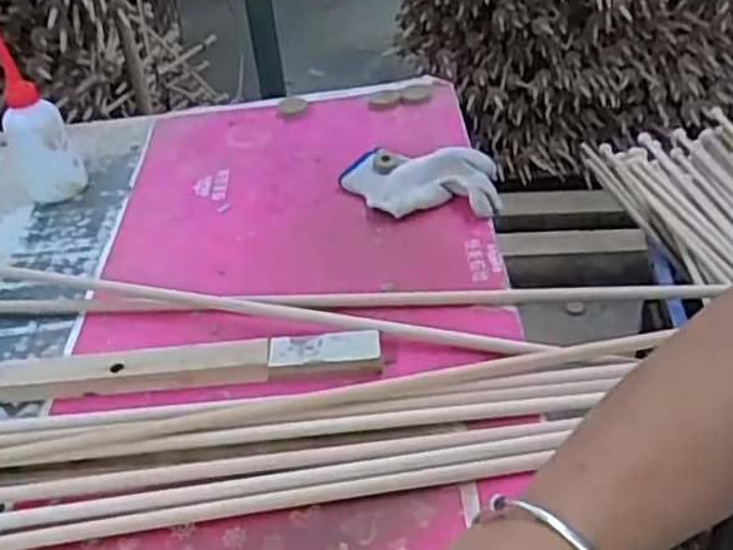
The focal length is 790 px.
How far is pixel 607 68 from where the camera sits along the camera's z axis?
1621mm

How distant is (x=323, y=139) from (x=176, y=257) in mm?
220

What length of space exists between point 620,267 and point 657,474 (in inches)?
52.68

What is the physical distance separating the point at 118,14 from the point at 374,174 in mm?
871

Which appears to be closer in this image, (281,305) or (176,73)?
(281,305)

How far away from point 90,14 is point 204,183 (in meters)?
0.658

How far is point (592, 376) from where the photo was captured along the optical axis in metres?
0.527

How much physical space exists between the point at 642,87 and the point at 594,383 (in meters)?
1.264

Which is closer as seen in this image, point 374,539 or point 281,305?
point 374,539

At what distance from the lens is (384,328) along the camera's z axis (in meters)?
0.586

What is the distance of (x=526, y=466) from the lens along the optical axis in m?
0.482

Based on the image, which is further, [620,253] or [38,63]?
[620,253]

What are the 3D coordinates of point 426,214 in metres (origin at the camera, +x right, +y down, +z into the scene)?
(0.055, -0.055, 0.717)

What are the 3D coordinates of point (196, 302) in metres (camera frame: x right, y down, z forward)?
(-0.136, 0.022, 0.626)

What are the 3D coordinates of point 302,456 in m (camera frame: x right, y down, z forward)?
(-0.041, 0.116, 0.500)

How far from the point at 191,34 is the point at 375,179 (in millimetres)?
2157

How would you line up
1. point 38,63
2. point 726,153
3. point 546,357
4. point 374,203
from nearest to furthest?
point 546,357 → point 374,203 → point 726,153 → point 38,63

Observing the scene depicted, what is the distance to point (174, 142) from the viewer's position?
0.896 m

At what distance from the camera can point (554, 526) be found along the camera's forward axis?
281 mm

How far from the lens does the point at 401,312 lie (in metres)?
0.612

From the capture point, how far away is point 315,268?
0.661 m

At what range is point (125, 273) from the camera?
0.702 metres

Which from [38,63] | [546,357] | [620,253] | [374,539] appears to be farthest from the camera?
[620,253]
